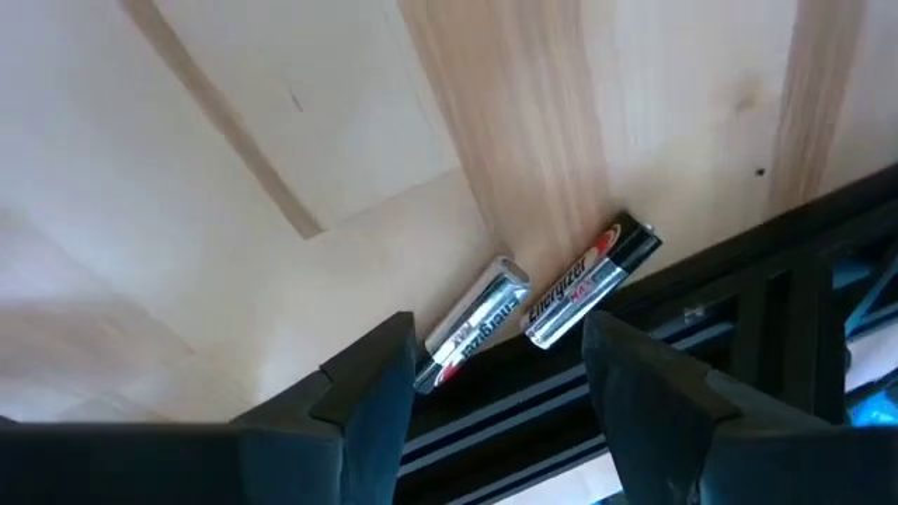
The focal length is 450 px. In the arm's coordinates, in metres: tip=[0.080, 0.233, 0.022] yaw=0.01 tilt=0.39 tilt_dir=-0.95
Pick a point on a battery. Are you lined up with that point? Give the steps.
Battery: at (494, 296)
Spot straight below the gripper: (470, 261)
Gap right in the image ≈ 0.005 m
Gap up in the image ≈ -0.006 m
Image right, in the arm's axes = (cos(yaw), sin(yaw)) = (cos(0.01), sin(0.01)) = (1.000, 0.010)
Image up, in the arm's axes = (-sin(yaw), cos(yaw)) = (-0.010, 1.000)
Move = gap right × image right + gap up × image up = 0.005 × (1.000, 0.010) + (-0.006) × (-0.010, 1.000) = (0.005, -0.006) m
Target = tip + move = (0.080, 0.233) + (0.005, -0.006) = (0.085, 0.227) m
Distance to move = √(0.005² + (-0.006)²) = 0.008 m
Lined up (within 0.02 m)? 0.008 < 0.02, so yes
